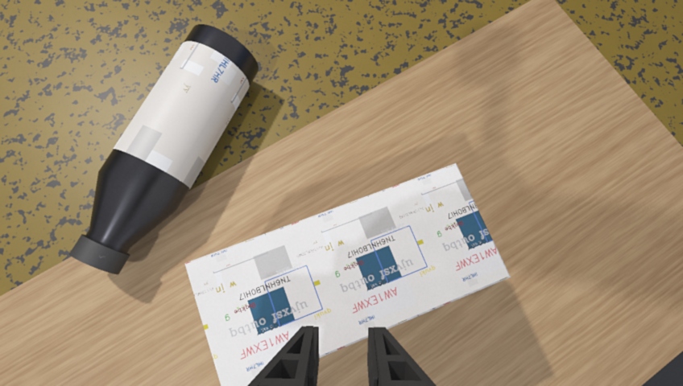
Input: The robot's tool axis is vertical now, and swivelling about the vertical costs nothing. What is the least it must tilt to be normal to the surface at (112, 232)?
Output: 32°.
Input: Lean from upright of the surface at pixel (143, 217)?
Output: 32°.
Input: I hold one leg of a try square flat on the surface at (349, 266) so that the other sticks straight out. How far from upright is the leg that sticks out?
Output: 0°.
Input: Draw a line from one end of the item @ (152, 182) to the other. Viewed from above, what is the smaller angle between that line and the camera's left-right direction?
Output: 66°.
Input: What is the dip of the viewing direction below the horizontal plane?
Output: 75°.
